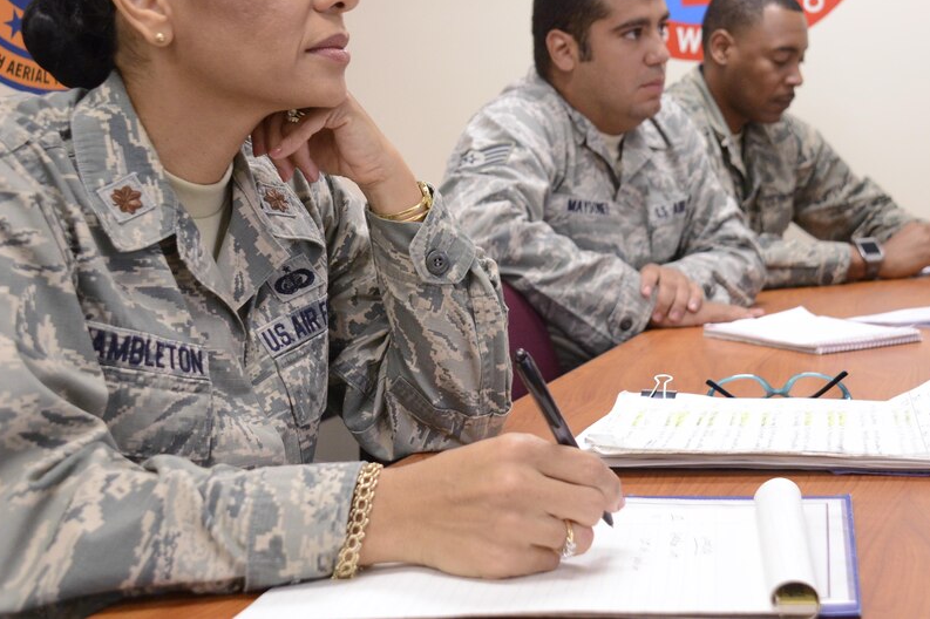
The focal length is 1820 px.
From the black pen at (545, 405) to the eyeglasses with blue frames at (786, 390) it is 444 millimetres.
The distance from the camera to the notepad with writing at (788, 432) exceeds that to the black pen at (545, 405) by 251 millimetres.
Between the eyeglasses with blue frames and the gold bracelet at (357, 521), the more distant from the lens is the eyeglasses with blue frames.
